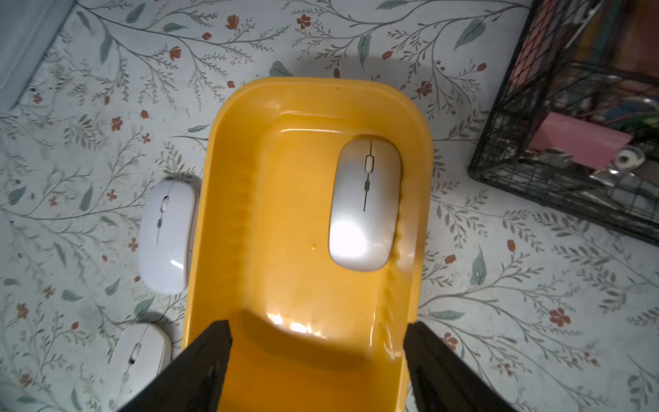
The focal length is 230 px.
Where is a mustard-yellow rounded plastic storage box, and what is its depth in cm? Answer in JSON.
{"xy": [220, 220], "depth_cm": 19.4}
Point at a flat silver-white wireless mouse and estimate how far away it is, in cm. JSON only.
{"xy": [366, 203], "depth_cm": 19.2}
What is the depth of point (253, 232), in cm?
23.1
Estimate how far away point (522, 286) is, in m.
0.20
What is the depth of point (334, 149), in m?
0.22
